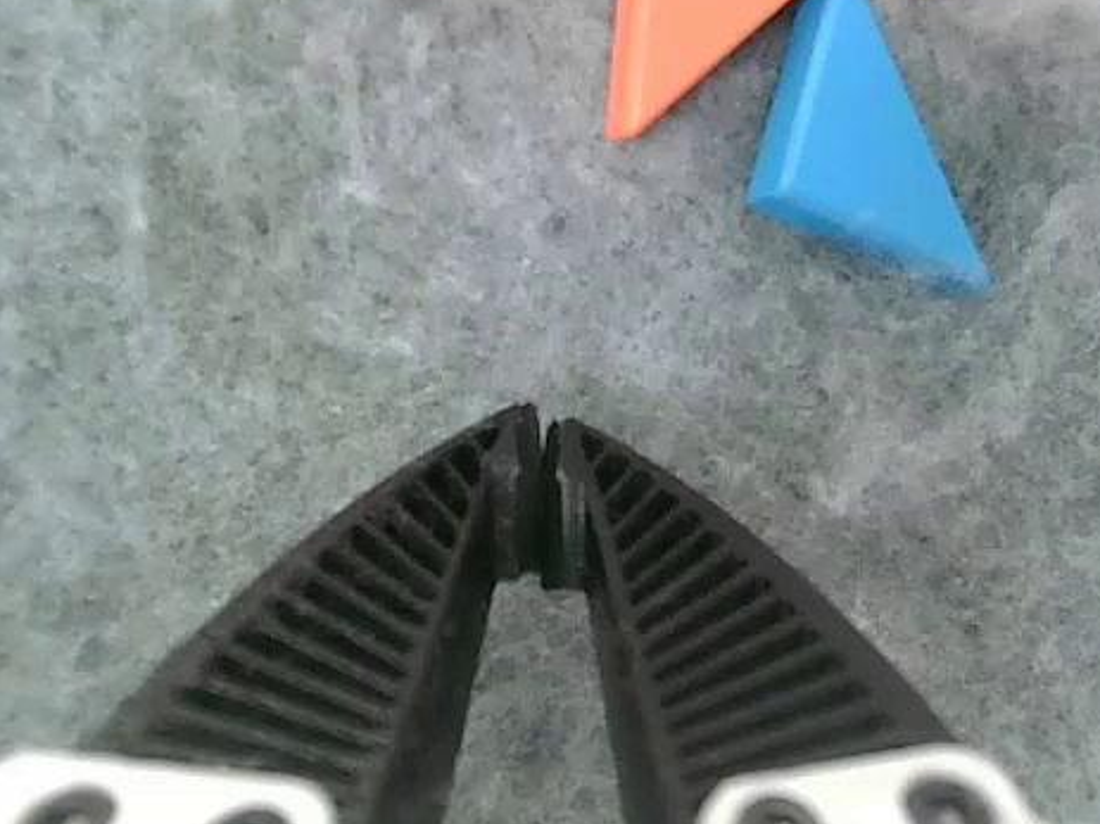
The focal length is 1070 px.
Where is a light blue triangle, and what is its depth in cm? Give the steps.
Position in the image: (863, 141)
Edges: (748, 196), (920, 122)
Span in the image = sqrt((920 - 748)**2 + (196 - 122)**2) = 187 px
Real span ~ 2.4 cm
Distance = focal length * real span / span in the image = 1070 * 2.4 / 187 = 13.7 cm
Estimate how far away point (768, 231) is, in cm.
13.9
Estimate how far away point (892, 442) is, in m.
0.143
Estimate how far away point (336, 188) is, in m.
0.125
